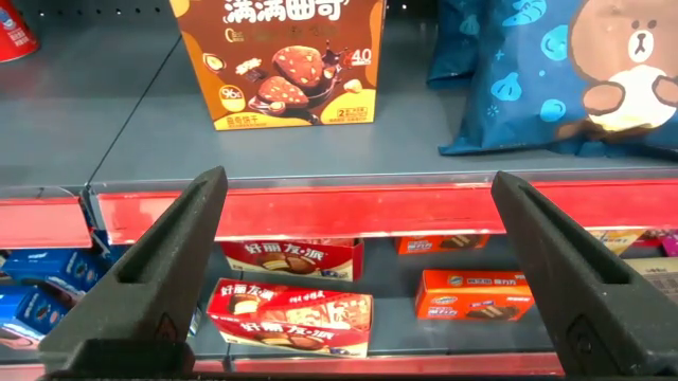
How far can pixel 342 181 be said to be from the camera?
256mm

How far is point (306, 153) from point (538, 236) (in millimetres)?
197

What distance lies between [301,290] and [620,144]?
1.339 feet

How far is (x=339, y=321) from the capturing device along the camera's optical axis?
0.476 metres

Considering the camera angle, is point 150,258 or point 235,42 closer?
point 150,258

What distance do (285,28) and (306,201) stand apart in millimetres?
120

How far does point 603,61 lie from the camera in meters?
0.210

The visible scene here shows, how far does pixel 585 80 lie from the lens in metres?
0.212

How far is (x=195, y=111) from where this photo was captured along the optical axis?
12.20 inches

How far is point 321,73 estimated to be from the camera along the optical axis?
259 millimetres

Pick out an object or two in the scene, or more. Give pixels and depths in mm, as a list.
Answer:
- orange box (478, 294): 520 mm
- brown cookie box (282, 64): 251 mm

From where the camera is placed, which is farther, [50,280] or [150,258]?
[50,280]

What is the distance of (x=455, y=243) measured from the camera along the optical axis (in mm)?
643

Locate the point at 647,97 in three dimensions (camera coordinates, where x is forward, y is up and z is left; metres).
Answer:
(0.213, 0.056, -0.191)

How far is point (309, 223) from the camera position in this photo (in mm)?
262

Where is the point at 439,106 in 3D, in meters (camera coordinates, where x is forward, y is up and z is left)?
(0.310, 0.074, -0.091)

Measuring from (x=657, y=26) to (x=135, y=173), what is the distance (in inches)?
14.02

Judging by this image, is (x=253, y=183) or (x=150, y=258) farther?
(x=253, y=183)
